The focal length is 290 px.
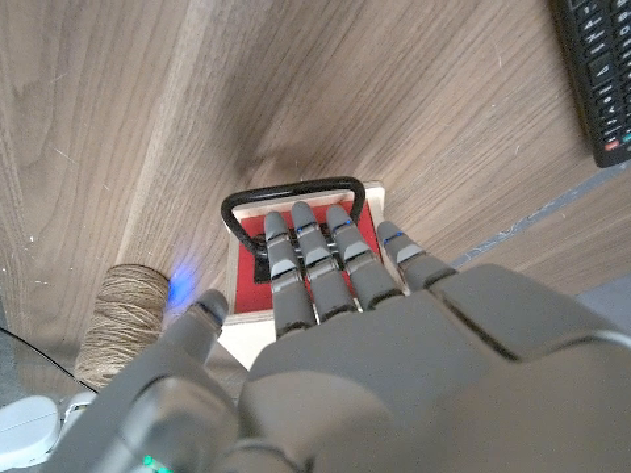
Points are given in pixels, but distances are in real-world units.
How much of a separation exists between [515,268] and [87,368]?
50.3cm

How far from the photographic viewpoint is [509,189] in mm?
286

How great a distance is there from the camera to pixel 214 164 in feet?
0.76

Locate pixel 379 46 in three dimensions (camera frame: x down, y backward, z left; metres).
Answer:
(-0.105, -0.181, -0.038)

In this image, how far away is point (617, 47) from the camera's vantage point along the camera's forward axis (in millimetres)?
177

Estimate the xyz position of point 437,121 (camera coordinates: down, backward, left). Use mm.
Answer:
(-78, -223, -90)

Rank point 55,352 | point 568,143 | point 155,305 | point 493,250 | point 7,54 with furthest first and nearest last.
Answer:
point 55,352
point 493,250
point 155,305
point 568,143
point 7,54

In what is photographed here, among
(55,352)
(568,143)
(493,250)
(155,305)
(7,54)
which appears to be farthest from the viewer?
(55,352)

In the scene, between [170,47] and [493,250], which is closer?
[170,47]

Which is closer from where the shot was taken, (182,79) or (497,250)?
(182,79)

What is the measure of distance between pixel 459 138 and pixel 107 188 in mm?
287

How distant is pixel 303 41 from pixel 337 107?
0.04 m

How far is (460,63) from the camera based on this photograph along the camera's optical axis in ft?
0.64

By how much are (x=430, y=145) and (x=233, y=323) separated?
0.20 m

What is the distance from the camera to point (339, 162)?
9.51 inches

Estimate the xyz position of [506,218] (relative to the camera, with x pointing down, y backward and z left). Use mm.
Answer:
(-17, -320, -202)

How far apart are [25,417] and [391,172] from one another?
0.53m

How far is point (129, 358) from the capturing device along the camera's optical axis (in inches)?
10.73

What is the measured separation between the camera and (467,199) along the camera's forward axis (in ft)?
0.95

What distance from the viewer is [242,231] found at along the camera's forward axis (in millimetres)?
212

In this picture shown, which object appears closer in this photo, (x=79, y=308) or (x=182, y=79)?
(x=182, y=79)

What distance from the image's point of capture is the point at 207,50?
6.74 inches

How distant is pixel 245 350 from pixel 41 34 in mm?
221
